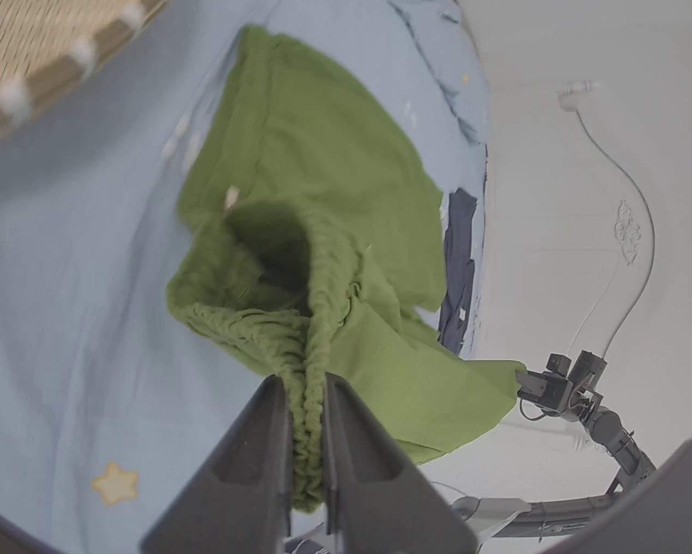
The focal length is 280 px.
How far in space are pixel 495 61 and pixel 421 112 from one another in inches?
54.47

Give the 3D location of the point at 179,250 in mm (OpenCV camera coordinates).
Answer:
(-108, -15, 164)

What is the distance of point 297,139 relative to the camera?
210 millimetres

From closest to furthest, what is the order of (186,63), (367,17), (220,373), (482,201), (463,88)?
(186,63), (220,373), (367,17), (463,88), (482,201)

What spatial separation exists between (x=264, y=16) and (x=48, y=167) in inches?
8.90

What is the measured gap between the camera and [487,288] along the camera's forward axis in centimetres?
103.4

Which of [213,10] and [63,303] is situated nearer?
[63,303]

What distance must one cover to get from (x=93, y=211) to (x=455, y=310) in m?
0.715

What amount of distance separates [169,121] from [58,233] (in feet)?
0.321

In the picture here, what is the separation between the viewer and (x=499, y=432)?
0.882 meters

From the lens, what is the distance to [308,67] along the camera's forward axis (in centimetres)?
21.7

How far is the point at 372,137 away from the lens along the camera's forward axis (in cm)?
31.4

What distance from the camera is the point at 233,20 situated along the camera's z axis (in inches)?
6.30

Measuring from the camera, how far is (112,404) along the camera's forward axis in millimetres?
135

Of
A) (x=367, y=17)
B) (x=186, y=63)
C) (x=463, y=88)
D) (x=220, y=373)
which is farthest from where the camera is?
(x=463, y=88)

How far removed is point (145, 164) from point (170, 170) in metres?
0.017

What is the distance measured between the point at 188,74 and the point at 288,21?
0.473 feet

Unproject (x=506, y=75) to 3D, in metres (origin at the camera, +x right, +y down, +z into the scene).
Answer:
(0.911, -1.028, 1.186)

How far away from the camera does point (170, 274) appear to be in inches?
6.33

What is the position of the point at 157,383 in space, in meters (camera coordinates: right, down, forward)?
(-0.121, 0.076, 0.160)

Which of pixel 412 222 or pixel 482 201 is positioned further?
pixel 482 201

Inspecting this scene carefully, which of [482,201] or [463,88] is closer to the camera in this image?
[463,88]

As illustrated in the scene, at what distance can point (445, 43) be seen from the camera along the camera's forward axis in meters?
0.526
